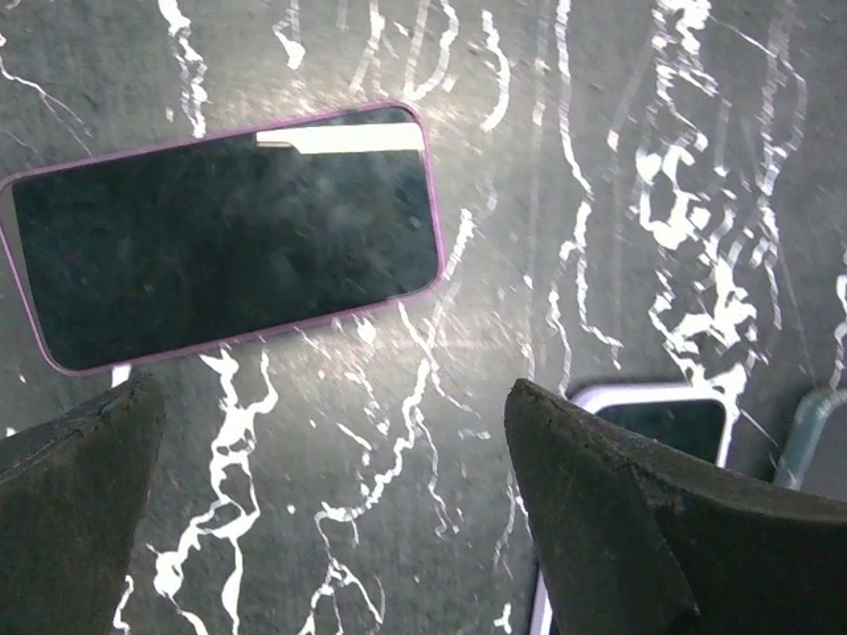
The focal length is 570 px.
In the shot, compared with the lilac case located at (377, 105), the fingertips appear lower.
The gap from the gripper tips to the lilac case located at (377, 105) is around 110 mm.
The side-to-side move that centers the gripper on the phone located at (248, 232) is 30 mm to the left.
